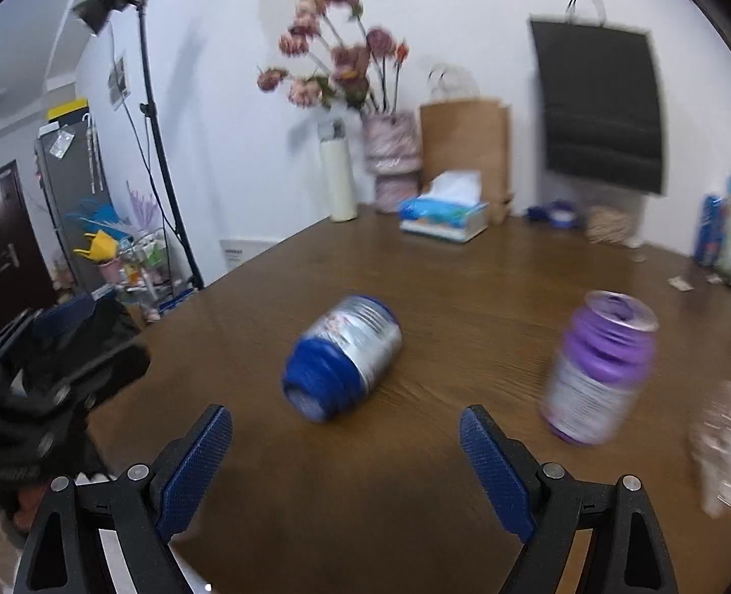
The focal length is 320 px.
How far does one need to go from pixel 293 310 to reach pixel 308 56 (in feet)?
2.50

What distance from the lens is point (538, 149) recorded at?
555 mm

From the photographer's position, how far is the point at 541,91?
410mm

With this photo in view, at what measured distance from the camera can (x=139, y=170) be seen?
4.774ft

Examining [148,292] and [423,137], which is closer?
[423,137]

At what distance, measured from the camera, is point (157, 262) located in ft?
4.74

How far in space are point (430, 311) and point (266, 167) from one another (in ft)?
2.86

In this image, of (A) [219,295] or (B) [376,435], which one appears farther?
(A) [219,295]

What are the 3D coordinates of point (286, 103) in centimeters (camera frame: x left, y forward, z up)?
(22.8, 80.0, 59.2)

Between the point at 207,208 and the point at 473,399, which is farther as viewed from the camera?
the point at 207,208

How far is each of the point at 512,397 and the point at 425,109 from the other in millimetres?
635

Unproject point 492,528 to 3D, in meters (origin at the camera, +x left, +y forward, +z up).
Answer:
(-0.078, 0.137, -0.134)

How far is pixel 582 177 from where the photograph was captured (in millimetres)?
440

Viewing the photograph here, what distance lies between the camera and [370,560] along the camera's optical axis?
0.429 feet

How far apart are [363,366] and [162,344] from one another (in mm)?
294

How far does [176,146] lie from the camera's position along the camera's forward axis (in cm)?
114.5

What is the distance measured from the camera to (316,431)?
0.722ft
